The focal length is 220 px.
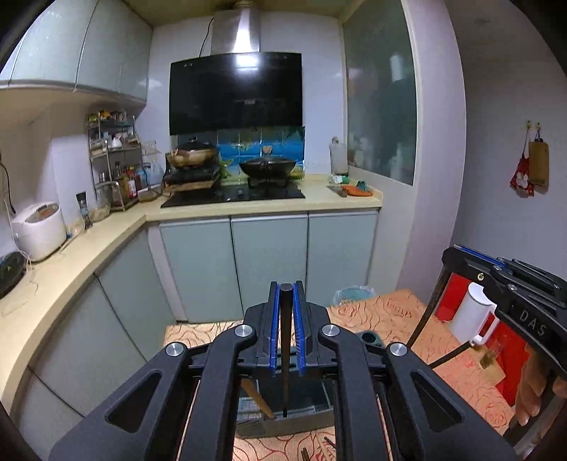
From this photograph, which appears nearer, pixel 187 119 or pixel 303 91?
pixel 187 119

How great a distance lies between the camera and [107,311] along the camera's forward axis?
0.557 m

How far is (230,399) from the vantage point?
0.159ft

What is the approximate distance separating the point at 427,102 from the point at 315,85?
897 mm

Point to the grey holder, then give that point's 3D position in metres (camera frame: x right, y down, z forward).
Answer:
(284, 422), at (0.001, 0.223, 0.190)

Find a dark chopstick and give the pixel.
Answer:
(284, 355)

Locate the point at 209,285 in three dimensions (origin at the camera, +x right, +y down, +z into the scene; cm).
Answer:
(-40.2, 27.6, 112.5)

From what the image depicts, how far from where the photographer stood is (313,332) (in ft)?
0.269

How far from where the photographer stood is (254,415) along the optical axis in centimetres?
17.7

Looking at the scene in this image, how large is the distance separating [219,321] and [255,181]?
2.877 feet

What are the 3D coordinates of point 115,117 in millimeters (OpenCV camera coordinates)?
(-1007, -709, 878)

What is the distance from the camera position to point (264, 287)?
1.168m

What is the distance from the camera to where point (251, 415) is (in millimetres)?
177

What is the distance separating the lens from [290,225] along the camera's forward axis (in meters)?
1.035

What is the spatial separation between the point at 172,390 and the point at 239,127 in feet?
4.556

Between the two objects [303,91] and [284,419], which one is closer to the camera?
[284,419]

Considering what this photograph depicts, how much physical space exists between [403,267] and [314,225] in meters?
0.474

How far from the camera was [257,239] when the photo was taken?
1044 mm
